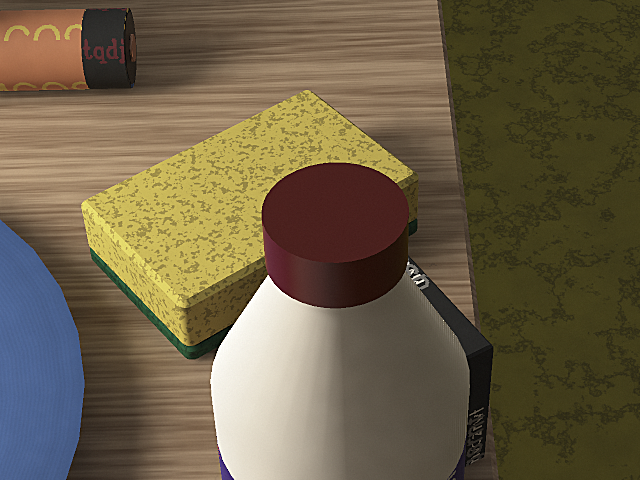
What distance separates the bottle near [339, 345] from the camera in cm? Number only.
29.2

Given the battery near [67, 49] and the sponge near [212, 219], return the one closer to the camera.
sponge

Estimate depth: the surface at [403, 272]. Give it in cm. Number only.
29.1

Please tell me the depth of the surface at [246, 132] as seen from the camera. Give it in cm. Number only.
52.5

Out of the surface at [509, 150] and the surface at [42, 196], which is closer in?
surface at [42, 196]

How far does the surface at [42, 196] sit from the sponge near [212, 219] in cm? Number only.
8.9

